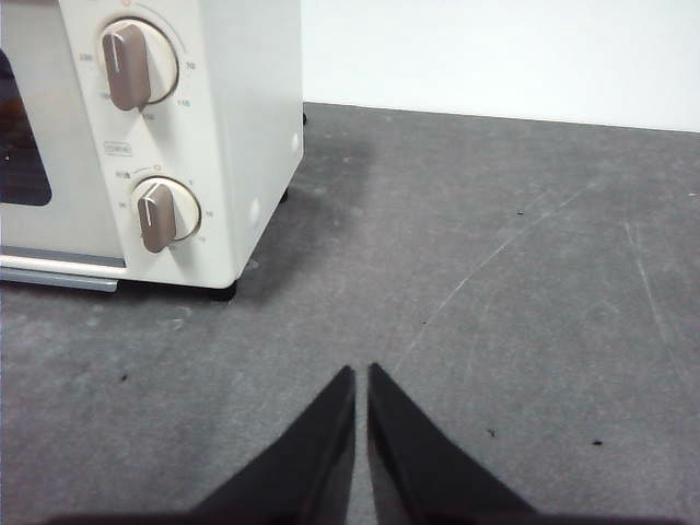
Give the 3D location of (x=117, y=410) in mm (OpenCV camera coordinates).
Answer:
(-121, 75, 250)

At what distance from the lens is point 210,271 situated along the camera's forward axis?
0.935ft

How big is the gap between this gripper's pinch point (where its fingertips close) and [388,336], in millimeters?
185

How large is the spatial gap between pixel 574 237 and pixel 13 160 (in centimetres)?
40.1

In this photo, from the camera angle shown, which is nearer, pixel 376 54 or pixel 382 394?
pixel 382 394

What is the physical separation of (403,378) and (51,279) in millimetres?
220

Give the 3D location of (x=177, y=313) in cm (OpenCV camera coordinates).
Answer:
(-11.4, 3.3, 31.3)

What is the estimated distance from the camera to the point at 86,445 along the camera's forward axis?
0.232 metres

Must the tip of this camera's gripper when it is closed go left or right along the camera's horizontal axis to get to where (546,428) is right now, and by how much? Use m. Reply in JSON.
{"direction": "right", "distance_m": 0.096}

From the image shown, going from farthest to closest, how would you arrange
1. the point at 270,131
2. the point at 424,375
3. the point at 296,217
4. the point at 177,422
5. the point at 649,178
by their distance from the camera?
the point at 649,178 → the point at 296,217 → the point at 270,131 → the point at 424,375 → the point at 177,422

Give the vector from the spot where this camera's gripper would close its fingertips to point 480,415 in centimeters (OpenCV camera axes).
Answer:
(6.3, 5.2, 13.7)

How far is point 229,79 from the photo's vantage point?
0.245 meters

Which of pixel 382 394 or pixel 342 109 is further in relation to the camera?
pixel 342 109

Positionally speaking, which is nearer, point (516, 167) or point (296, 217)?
point (296, 217)

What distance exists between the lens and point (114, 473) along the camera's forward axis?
222 millimetres

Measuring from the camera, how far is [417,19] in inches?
24.42

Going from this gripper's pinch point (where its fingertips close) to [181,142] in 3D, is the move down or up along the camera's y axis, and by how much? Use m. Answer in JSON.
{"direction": "up", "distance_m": 0.087}

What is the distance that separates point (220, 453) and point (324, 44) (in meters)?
0.560

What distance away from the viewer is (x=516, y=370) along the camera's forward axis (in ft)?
0.948

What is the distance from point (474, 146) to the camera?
59.1 cm

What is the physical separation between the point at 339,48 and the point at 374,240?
1.194 ft

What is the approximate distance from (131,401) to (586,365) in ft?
0.839

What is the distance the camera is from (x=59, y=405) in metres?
0.250

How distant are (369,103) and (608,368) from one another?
504 millimetres

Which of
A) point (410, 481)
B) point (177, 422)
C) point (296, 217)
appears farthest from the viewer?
point (296, 217)

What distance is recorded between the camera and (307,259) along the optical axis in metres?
0.370

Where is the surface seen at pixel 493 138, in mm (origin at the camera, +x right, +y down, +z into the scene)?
(169, -153, 618)
